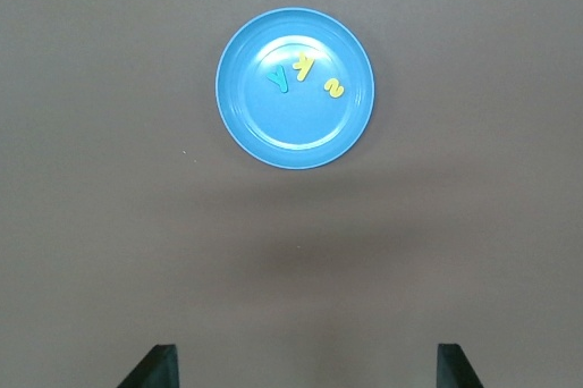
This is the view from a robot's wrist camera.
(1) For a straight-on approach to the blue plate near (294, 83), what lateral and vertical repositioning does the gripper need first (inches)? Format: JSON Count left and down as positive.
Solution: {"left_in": 1.8, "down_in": -6.3}
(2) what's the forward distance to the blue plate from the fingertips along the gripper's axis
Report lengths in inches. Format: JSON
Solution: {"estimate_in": 16.2}
